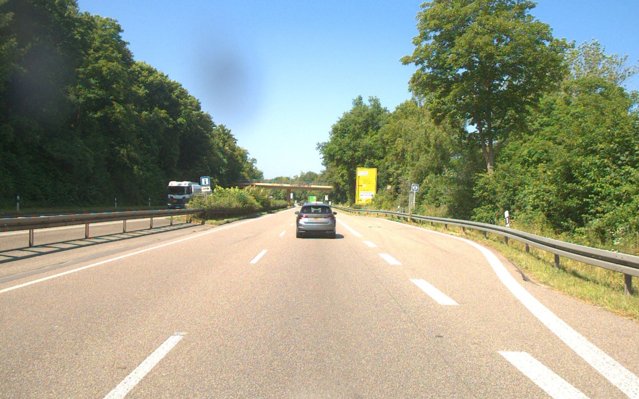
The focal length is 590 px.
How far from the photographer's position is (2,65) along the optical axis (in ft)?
106

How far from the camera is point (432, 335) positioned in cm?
685

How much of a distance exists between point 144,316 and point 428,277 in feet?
21.1

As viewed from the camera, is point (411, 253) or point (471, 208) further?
point (471, 208)

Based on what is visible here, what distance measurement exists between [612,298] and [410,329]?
4.34 metres

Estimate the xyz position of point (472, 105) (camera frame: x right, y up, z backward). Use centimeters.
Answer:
(752, 441, -2884)

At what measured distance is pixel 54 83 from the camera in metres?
56.2

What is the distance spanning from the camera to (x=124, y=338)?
6647 mm

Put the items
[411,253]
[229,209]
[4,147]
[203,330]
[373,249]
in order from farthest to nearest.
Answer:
1. [4,147]
2. [229,209]
3. [373,249]
4. [411,253]
5. [203,330]

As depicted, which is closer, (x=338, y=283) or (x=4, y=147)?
(x=338, y=283)

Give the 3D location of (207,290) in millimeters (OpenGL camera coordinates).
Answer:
(-1926, -1505, -10191)

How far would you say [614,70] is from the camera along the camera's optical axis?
6132cm

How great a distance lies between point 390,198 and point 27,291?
62.1 metres

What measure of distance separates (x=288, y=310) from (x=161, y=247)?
11708mm

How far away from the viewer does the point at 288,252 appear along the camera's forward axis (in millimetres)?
18404

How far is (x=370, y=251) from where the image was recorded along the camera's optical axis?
18651mm

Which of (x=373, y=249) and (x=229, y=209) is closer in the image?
(x=373, y=249)

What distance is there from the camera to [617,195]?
14.4 metres

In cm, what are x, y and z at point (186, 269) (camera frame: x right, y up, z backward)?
(-300, -150, -1337)

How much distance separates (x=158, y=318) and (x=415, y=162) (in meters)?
47.2

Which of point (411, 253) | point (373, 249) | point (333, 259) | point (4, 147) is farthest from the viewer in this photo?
point (4, 147)

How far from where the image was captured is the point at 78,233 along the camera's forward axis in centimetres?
2198

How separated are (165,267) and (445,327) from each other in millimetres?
8370
